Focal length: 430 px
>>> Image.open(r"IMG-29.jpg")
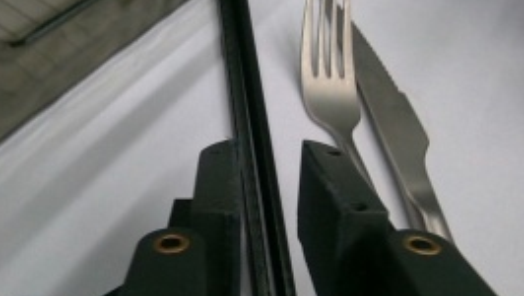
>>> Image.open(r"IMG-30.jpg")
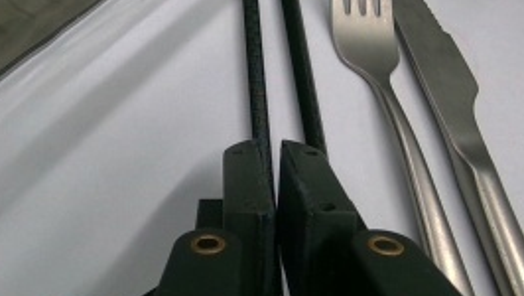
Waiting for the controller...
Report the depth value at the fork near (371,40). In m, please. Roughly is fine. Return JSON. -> {"value_m": 0.15}
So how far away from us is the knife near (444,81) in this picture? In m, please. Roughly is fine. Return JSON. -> {"value_m": 0.15}
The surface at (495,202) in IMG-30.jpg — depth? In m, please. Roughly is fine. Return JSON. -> {"value_m": 0.12}
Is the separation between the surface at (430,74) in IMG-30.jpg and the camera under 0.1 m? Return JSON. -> {"value": false}
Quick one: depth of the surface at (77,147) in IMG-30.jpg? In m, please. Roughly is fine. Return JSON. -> {"value_m": 0.11}
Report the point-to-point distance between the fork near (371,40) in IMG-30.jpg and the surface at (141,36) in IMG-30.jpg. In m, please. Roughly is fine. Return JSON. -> {"value_m": 0.08}
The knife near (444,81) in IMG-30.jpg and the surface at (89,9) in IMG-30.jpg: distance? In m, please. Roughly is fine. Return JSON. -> {"value_m": 0.12}
